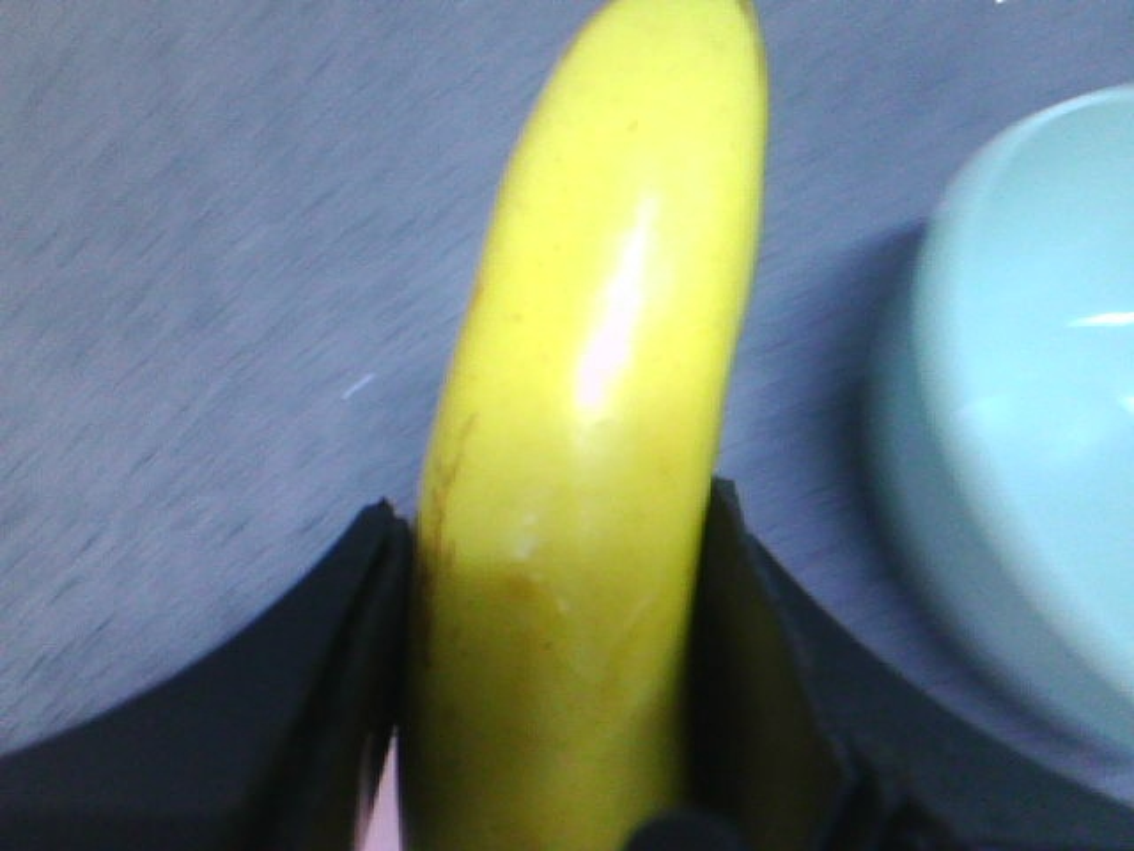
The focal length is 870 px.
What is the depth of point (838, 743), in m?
0.072
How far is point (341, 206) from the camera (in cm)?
32.0
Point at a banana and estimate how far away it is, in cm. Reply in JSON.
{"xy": [573, 452], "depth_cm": 9.9}
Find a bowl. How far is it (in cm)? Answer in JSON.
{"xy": [1001, 389], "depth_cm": 30.4}
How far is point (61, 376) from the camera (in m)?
0.271
